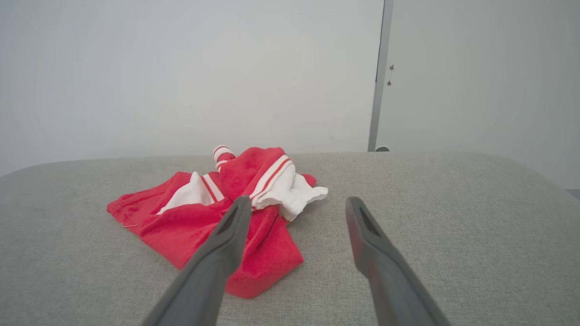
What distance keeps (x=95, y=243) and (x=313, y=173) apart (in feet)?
0.972

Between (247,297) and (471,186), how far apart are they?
33.2 cm

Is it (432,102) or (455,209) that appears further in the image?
(432,102)

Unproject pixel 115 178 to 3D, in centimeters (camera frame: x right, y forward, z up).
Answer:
(-30.2, 41.2, -2.6)

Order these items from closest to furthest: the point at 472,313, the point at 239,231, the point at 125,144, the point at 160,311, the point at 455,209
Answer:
the point at 160,311, the point at 239,231, the point at 472,313, the point at 455,209, the point at 125,144

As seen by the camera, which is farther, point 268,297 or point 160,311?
point 268,297

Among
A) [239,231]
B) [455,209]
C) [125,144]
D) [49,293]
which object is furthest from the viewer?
[125,144]

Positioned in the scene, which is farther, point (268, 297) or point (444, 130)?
point (444, 130)

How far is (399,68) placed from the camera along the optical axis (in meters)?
0.616

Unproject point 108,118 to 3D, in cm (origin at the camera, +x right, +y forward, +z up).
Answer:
(-51.6, 68.8, 12.7)

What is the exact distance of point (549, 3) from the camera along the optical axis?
1.698ft

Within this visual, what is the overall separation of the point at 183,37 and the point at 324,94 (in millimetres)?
366

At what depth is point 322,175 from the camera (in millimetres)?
371

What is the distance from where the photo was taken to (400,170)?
37.5cm

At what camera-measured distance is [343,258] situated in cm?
22.9

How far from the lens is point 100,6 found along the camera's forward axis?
57.0 cm

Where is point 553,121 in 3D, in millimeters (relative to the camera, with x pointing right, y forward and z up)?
(750, 631, 121)

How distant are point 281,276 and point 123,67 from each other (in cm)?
68.8

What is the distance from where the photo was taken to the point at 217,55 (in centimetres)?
59.9

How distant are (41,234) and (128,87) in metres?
0.472

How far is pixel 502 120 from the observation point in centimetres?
64.5

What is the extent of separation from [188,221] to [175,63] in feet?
1.667

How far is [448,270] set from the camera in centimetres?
21.0
